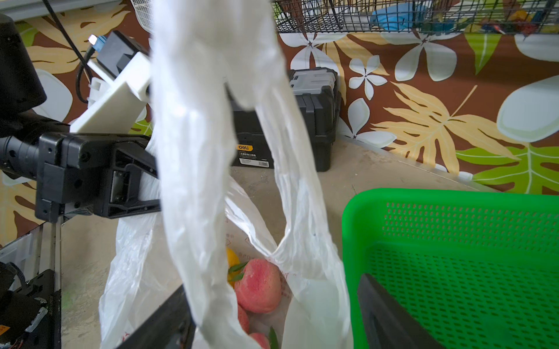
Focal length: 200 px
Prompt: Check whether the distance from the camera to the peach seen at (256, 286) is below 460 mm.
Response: Yes

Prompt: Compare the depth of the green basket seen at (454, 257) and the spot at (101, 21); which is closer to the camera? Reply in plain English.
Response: Between the green basket seen at (454, 257) and the spot at (101, 21), the one closer to the camera is the green basket seen at (454, 257).

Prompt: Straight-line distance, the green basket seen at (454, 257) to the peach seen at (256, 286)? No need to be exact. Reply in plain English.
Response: In the real scene, the green basket seen at (454, 257) and the peach seen at (256, 286) are separated by 312 mm, point to point.

